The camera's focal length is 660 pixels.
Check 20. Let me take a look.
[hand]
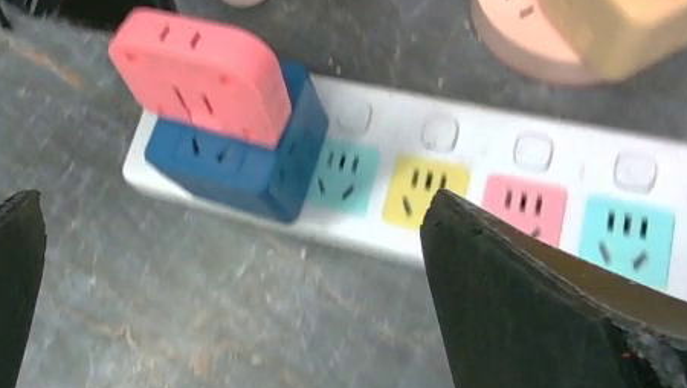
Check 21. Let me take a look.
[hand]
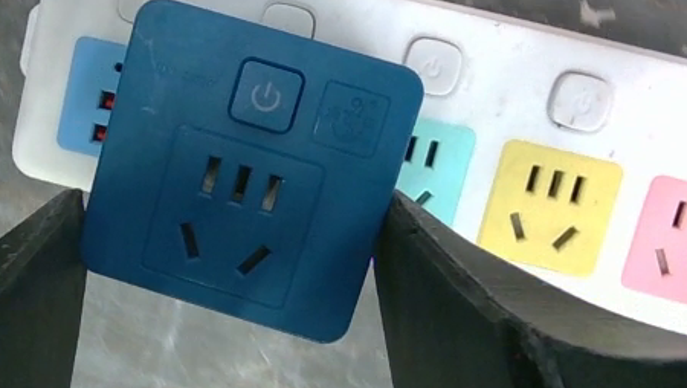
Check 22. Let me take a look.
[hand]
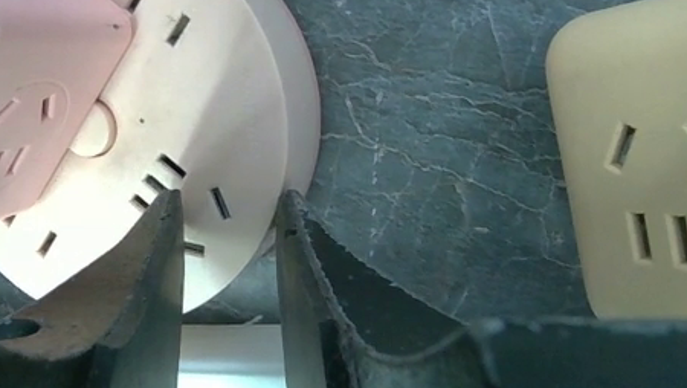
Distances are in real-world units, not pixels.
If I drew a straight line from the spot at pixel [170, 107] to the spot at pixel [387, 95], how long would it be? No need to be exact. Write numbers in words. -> two inches
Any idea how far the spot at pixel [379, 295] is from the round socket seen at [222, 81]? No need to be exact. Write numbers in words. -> three inches
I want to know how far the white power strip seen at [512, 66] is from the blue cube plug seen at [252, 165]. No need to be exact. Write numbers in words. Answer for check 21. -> four inches
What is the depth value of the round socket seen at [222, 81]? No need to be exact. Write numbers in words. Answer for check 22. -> six inches
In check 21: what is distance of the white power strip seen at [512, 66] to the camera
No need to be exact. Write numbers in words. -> seven inches
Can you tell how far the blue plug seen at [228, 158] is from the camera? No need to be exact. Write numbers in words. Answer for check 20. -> eleven inches
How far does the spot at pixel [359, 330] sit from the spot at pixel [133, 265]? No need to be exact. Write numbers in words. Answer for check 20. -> five inches
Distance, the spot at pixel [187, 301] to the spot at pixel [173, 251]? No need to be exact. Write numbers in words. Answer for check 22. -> two inches
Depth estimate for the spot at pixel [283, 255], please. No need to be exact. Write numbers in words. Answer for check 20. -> fourteen inches
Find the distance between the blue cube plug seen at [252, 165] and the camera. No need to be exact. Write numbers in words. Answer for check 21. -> five inches
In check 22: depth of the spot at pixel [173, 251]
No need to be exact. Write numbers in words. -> four inches
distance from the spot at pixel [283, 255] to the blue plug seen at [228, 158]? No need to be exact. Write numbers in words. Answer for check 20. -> four inches
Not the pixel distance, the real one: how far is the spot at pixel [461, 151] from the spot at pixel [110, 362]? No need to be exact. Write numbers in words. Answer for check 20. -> eight inches
